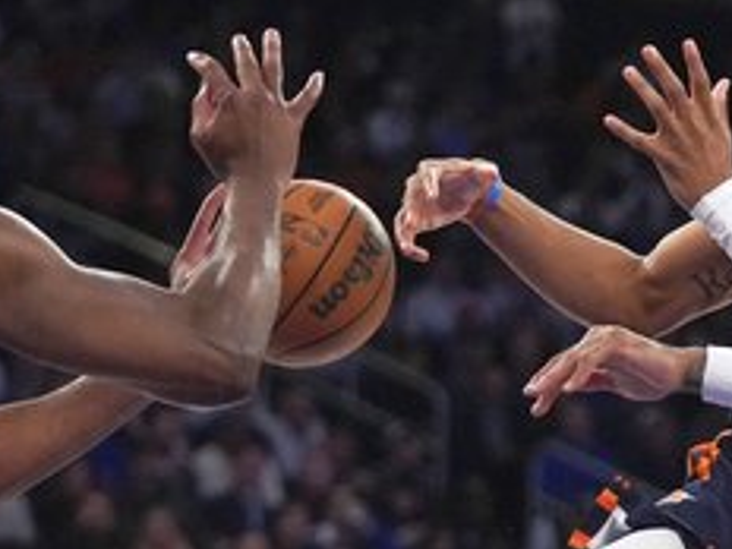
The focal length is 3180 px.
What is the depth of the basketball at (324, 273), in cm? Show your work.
Edges: (326, 181), (309, 368)
Real size ≈ 34.5 cm
Size in pixels = √((326 - 309)² + (368 - 181)²) = 188 px
Depth = focal length · real size / size in pixels = 3180 · 34.5 / 188 = 583.6 cm
